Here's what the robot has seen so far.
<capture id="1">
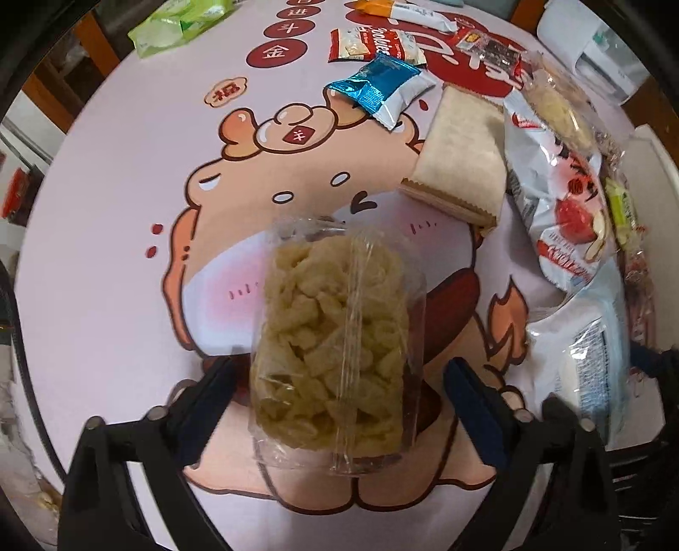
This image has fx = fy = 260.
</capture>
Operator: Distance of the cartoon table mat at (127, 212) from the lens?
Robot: 12.6 cm
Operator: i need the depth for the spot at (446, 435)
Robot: 10.8 cm
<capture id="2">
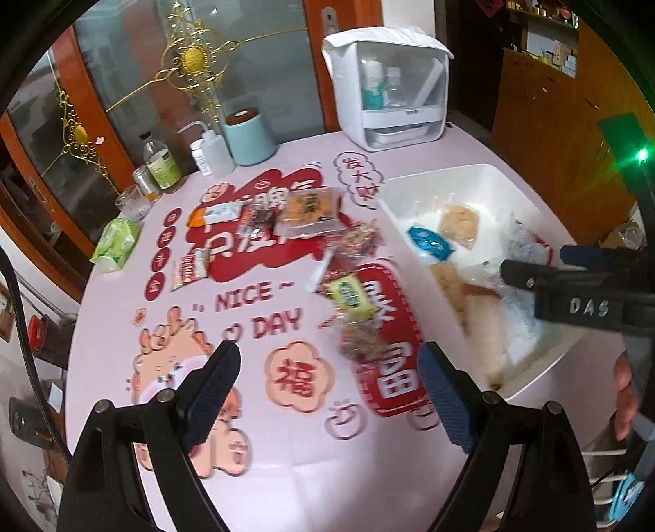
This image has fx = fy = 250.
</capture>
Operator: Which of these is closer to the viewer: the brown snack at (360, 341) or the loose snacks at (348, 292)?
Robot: the brown snack
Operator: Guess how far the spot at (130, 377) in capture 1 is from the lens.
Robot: 10.8 cm
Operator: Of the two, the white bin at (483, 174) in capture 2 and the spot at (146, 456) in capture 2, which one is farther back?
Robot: the white bin at (483, 174) in capture 2
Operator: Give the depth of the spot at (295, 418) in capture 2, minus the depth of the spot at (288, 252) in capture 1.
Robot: 16.4 cm
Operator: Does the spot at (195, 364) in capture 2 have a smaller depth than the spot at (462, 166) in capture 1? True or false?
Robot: false
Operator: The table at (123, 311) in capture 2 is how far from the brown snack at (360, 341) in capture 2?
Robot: 45.8 cm
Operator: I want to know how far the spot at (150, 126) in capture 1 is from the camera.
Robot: 14.0 cm
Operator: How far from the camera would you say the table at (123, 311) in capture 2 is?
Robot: 38.1 cm
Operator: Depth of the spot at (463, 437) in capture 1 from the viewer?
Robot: 10.7 cm
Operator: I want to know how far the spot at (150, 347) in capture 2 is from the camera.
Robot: 33.2 cm
